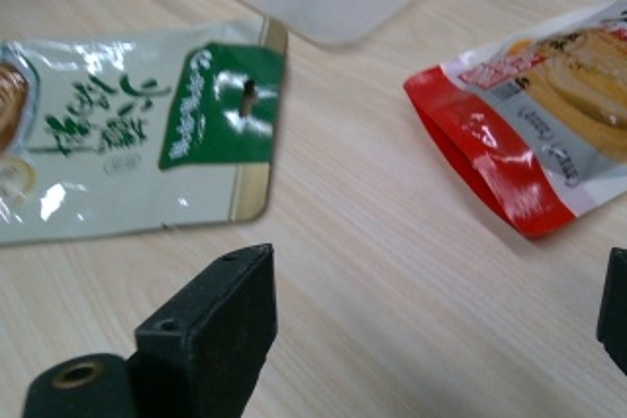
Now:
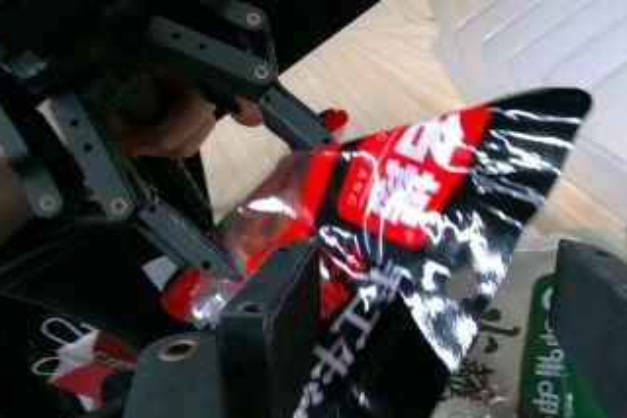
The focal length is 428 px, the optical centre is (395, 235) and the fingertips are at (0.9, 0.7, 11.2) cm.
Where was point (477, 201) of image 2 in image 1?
out of view
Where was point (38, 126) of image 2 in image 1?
out of view
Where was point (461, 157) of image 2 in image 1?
out of view
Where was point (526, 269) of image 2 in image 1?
[177, 47]
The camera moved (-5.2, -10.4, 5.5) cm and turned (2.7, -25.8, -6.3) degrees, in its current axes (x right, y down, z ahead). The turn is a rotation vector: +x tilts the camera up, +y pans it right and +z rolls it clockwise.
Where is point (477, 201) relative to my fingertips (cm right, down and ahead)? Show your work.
Same point in image 1: out of view, so can't triangulate
Depth ≈ 10.2 cm
Right of the camera = (x - centre x) × depth / focal length = (477 - 395) × 10.2 / 428 = 2.0 cm
Down from the camera = (y - centre y) × depth / focal length = (201 - 235) × 10.2 / 428 = -0.8 cm
From the fingertips = (right, down, depth) - fingertips = (2.0, -0.8, 10.2) - (0.9, 0.7, 11.2) = (1.1, -1.5, -1.0) cm
Between the fingers? maybe
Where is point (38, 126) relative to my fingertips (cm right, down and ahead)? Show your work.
Same point in image 1: out of view, so can't triangulate
Depth ≈ 15.1 cm
Right of the camera ≈ -12.8 cm
Down from the camera ≈ -3.9 cm
From the fingertips = (right, down, depth) - fingertips = (-12.8, -3.9, 15.1) - (0.9, 0.7, 11.2) = (-13.7, -4.6, 3.9) cm
Between the fingers? no
